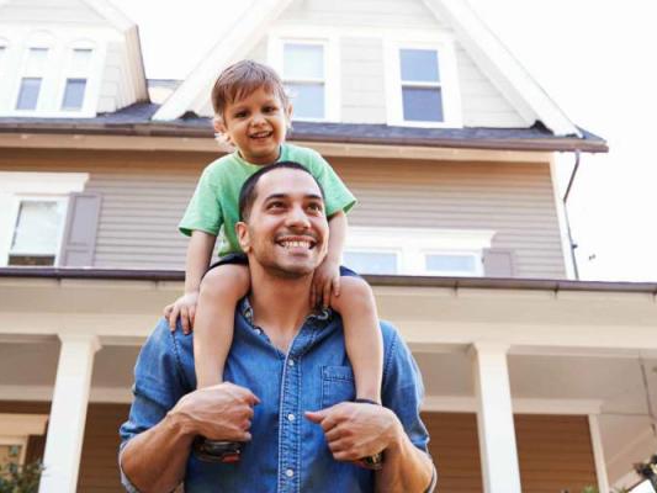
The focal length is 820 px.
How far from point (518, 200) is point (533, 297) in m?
3.64

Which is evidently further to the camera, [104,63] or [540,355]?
[104,63]

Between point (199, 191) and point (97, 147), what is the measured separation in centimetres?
818

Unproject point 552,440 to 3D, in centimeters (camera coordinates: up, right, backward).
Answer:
(-216, 247, -947)

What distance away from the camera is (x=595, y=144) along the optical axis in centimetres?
1028

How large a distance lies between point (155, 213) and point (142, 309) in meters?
3.16

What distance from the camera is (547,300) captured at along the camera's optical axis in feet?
22.5

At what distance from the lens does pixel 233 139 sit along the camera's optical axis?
2.26 meters

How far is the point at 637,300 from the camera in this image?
22.7 ft

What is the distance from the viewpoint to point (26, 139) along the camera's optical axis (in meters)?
9.95

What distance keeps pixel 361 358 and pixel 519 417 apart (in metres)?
8.23

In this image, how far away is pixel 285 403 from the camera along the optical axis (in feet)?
5.69

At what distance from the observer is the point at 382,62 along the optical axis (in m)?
11.1

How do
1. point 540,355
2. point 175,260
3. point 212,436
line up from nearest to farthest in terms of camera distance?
point 212,436, point 540,355, point 175,260

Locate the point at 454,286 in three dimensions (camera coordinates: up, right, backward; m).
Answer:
(-0.32, 0.99, -6.69)

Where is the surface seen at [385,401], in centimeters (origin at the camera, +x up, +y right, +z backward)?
(-34, 12, -184)

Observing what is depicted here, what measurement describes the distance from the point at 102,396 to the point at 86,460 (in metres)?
0.71

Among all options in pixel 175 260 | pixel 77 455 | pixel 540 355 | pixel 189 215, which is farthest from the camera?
pixel 175 260

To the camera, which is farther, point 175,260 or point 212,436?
point 175,260

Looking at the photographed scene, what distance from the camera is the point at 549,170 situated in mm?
10539

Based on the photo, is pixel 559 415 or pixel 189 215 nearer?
pixel 189 215

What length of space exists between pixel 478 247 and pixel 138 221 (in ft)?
13.4

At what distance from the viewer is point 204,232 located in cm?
237
